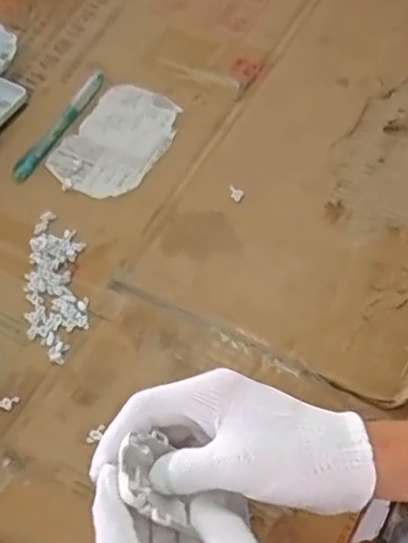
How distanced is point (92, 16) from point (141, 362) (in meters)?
0.359

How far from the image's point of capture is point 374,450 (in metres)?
0.335

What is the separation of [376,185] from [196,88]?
181 mm

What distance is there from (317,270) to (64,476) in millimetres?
234

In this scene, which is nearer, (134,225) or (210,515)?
(210,515)

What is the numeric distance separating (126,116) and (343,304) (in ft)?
0.823

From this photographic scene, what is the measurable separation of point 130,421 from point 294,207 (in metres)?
0.254

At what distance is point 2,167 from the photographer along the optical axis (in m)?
0.588

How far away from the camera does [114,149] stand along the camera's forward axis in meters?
0.591

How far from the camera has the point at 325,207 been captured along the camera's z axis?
0.537m

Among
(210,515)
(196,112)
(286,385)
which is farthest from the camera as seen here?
(196,112)

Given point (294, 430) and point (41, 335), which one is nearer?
point (294, 430)

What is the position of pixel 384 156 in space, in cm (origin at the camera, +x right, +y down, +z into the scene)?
(14.5, -9.0, 56.9)

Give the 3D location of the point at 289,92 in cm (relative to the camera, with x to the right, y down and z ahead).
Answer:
(7.2, -14.9, 60.6)

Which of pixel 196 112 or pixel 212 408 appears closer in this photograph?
pixel 212 408

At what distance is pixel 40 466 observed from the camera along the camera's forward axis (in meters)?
0.454

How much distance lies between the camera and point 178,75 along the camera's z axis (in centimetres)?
63.0

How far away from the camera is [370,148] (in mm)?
573

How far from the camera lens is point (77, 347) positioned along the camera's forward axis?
495 millimetres

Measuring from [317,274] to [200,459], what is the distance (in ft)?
0.709

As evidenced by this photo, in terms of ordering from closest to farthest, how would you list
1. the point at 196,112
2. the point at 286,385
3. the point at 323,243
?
the point at 286,385 → the point at 323,243 → the point at 196,112

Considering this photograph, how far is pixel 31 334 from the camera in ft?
1.652

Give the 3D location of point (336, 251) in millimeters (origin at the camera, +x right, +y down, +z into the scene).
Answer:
(100, -13, 524)
